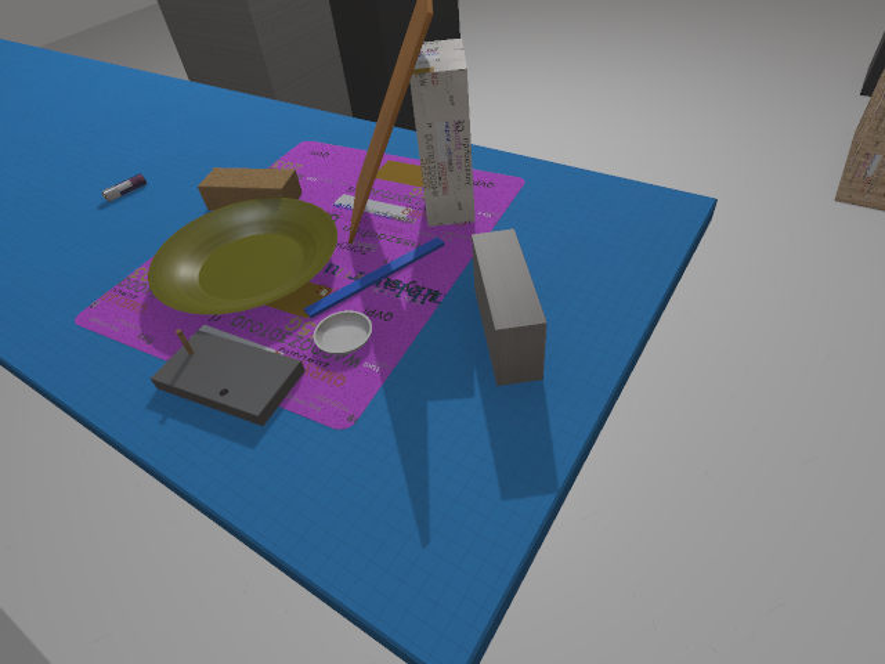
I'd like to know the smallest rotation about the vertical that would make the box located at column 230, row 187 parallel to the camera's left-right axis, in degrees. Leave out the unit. 11
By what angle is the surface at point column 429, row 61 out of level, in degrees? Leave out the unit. 0
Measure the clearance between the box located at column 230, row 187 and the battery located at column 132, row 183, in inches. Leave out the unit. 4.3
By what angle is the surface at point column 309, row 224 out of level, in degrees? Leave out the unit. 29
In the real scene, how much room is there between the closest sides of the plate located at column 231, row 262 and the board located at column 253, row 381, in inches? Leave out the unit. 0.5
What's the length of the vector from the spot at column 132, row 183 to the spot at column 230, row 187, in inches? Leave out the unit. 6.5
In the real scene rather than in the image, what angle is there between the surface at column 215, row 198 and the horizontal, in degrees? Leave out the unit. 90
